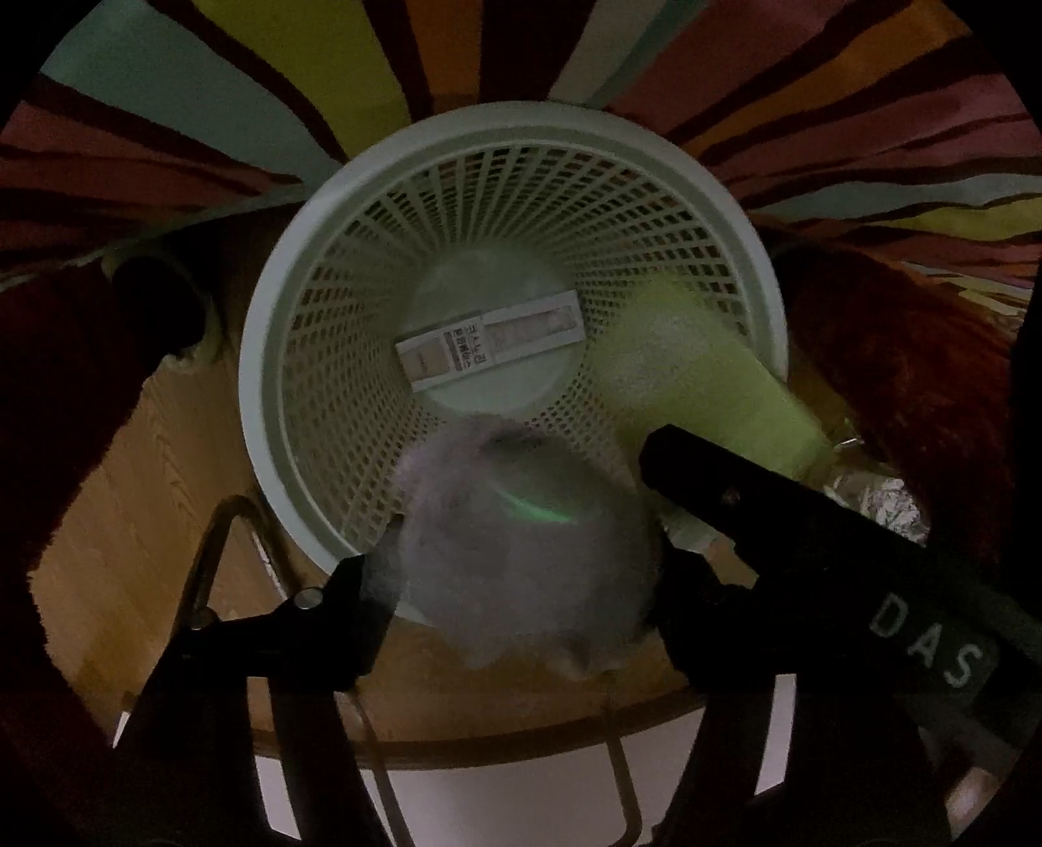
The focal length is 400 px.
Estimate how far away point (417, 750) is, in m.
0.622
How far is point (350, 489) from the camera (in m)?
0.193
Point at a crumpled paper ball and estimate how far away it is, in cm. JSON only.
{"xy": [521, 561], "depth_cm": 8.2}
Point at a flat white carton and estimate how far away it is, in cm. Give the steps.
Position in the image: (489, 349)
Opposite edges: (483, 312), (500, 365)
Size in the image = sqrt((500 - 483)**2 + (365 - 312)**2) = 56 px
Actual size ~ 4.9 cm
Distance from the camera = focal length * actual size / size in the image = 400 * 4.9 / 56 = 35.0 cm
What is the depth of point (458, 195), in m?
0.169
